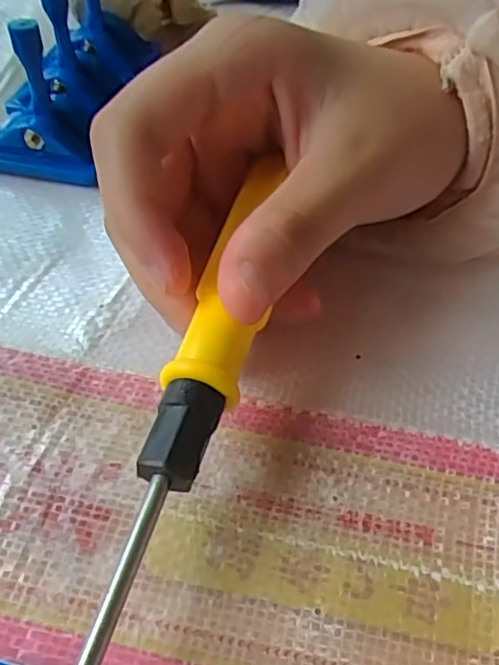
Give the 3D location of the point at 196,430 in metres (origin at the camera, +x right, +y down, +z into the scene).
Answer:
(-0.011, 0.021, 0.134)

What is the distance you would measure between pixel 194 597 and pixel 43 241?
0.422 ft

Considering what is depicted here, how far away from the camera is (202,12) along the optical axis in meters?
0.334

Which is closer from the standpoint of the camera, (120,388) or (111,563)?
(111,563)

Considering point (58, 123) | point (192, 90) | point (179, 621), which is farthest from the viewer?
point (58, 123)

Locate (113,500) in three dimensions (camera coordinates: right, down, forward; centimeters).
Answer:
(-3.0, 3.8, 14.3)

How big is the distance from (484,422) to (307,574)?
0.064 m

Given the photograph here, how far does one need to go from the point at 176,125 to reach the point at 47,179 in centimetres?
9.8

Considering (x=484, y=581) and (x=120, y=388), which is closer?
(x=484, y=581)

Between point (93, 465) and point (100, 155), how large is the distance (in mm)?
70

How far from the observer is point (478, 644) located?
0.125m

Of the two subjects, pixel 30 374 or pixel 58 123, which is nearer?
pixel 30 374

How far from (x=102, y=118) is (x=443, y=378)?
107 mm

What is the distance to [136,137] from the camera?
0.485 ft

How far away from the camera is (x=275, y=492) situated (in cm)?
14.9

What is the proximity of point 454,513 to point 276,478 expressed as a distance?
0.041 m

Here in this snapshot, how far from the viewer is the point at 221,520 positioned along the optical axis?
14.1cm

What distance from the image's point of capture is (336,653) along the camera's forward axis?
0.122m

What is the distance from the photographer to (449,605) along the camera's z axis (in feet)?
0.427

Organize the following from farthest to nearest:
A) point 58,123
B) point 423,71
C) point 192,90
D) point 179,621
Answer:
point 58,123
point 423,71
point 192,90
point 179,621

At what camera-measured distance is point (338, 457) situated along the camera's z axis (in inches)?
6.14

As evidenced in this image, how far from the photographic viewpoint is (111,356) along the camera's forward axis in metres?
0.176

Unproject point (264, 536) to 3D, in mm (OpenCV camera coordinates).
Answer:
(3, 45, 138)
